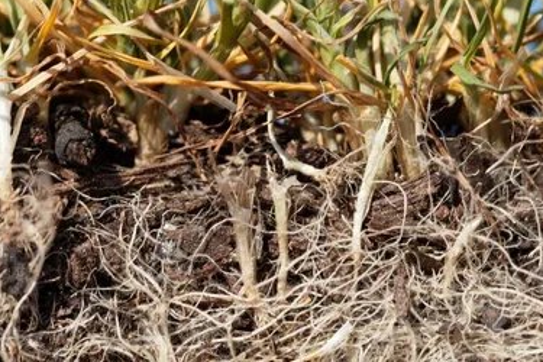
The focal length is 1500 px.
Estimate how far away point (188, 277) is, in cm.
13.7
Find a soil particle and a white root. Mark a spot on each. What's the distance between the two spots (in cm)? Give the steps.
Soil particle: pixel (73, 136), depth: about 14.0 cm
White root: pixel (369, 183), depth: about 13.8 cm
Gap across the image: about 2.8 cm
Depth gap = 14.0 - 13.8 = 0.2 cm
Straight-line distance = sqrt(gap across the image^2 + depth gap^2) = sqrt(2.8^2 + 0.2^2) = 2.8 cm
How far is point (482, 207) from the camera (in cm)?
13.7
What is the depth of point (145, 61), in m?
0.14
